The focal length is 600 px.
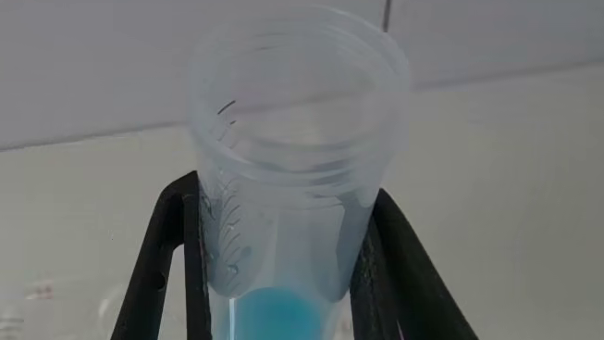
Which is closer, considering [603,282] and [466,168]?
[603,282]

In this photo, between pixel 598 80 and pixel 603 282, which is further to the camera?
pixel 598 80

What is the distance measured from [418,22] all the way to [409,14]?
0.010 metres

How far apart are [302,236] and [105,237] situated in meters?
0.262

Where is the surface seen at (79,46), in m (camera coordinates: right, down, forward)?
(-0.136, -0.075, 0.354)

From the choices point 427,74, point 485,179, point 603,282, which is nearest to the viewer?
point 603,282

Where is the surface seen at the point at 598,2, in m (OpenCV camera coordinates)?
(0.198, -0.112, 0.438)

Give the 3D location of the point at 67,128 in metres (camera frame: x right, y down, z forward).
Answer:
(-0.158, -0.028, 0.389)

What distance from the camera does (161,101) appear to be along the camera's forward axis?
397 mm

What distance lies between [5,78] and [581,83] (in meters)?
0.394

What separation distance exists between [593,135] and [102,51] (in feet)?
1.047

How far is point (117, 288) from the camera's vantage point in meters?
0.309

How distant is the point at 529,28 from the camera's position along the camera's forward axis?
1.433 ft

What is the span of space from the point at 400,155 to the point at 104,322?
0.212m

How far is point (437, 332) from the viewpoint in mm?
90

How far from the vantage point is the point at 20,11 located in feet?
1.087

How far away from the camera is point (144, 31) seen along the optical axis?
360 millimetres

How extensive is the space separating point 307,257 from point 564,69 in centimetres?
42.0

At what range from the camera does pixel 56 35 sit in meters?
0.346

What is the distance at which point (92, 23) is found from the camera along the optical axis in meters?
0.347

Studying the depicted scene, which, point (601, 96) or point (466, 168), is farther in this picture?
point (601, 96)

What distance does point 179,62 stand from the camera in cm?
38.1

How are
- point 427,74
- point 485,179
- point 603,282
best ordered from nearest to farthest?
point 603,282
point 485,179
point 427,74
